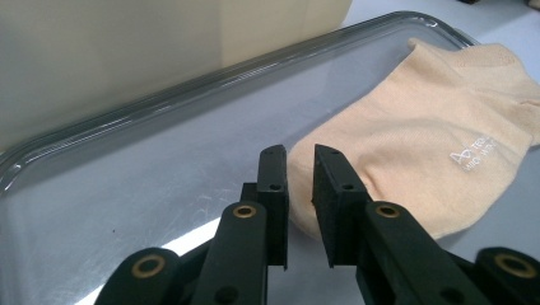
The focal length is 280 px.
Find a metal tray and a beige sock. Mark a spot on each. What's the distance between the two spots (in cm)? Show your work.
Metal tray: pixel (120, 186), depth ≈ 12.5 cm
Beige sock: pixel (433, 137), depth ≈ 12.0 cm
Difference across the image ≈ 14.1 cm
Depth difference = 12.5 - 12.0 = 0.5 cm
Straight-line distance = sqrt(difference across the image^2 + depth difference^2) = sqrt(14.1^2 + 0.5^2) = 14.1 cm
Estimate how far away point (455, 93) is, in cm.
16.2
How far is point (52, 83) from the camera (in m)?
0.114
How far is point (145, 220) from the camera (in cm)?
11.8
